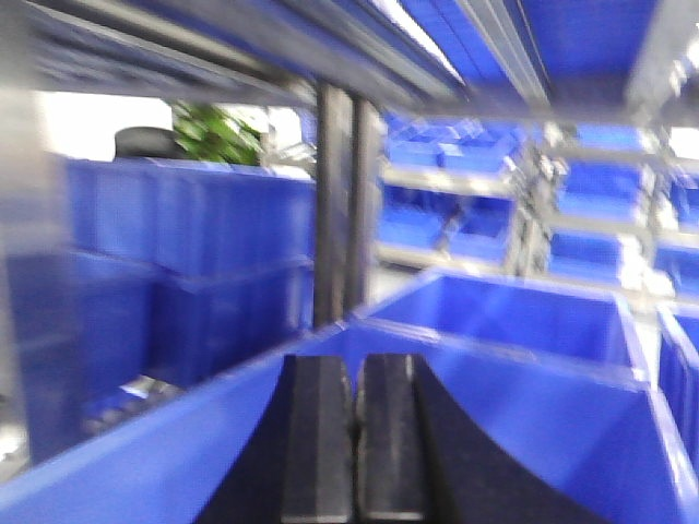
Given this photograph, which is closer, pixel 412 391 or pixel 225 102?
pixel 412 391

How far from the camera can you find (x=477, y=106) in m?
0.97

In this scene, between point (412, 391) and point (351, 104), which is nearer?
point (412, 391)

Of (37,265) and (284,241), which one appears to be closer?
(37,265)

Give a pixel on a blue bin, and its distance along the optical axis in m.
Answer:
(514,317), 1.012 m

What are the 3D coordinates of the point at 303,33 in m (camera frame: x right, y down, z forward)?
(-0.052, -0.241, 0.619)

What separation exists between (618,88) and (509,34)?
32.9cm

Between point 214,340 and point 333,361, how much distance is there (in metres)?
0.74

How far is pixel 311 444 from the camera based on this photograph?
0.09 meters

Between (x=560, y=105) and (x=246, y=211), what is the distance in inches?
21.60

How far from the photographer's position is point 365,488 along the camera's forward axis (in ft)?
0.27

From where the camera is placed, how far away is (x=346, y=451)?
0.09m

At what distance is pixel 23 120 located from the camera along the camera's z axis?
36.0cm

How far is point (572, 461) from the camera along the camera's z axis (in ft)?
1.87

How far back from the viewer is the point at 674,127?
86.4cm

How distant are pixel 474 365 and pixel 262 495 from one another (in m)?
0.56

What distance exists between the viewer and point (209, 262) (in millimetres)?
801

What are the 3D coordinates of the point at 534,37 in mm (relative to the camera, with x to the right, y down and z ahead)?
(233, -260, 685)
